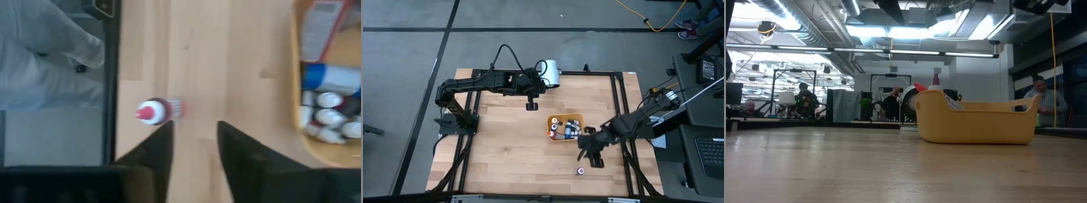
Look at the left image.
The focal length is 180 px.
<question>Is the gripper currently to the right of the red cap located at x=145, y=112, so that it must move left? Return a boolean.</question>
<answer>true</answer>
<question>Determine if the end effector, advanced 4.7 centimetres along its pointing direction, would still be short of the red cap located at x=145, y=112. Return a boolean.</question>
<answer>true</answer>
